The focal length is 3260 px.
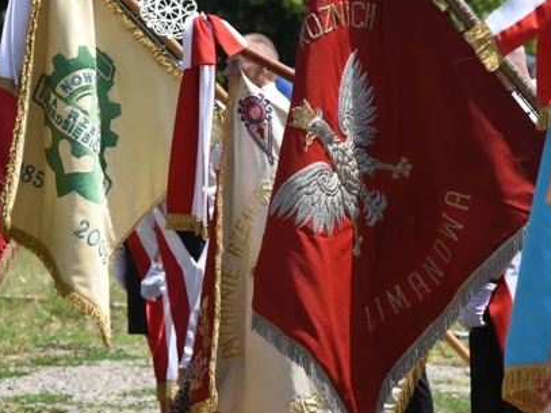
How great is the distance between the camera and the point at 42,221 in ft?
46.4

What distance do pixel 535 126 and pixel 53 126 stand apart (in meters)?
4.20

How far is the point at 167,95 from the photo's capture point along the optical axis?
14617mm

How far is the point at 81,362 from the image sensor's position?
75.2 ft

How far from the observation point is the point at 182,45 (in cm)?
1464

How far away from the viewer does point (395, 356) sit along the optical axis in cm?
1044

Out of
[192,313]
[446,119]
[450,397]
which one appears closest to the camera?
[446,119]

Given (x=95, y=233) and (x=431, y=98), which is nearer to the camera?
(x=431, y=98)

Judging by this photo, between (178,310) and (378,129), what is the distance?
19.6 feet

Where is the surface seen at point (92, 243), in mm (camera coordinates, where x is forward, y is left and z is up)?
(14040, 786, -157)

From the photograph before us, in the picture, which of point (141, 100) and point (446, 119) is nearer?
point (446, 119)

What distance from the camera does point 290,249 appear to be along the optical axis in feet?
33.1

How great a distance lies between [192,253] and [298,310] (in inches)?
245

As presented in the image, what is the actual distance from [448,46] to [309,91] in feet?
1.81

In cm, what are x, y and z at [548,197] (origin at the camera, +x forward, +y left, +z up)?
(492, -41, 1)

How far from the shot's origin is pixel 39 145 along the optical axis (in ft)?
46.3

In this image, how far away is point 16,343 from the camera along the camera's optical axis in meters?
24.1

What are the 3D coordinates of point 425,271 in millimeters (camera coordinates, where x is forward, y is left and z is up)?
(10405, -479, -207)

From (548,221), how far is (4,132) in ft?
26.4

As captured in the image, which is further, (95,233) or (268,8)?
(268,8)

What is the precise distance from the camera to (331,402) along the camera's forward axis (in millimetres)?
10458

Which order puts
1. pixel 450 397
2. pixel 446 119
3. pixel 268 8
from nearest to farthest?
1. pixel 446 119
2. pixel 450 397
3. pixel 268 8

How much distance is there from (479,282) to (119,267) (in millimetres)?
7382
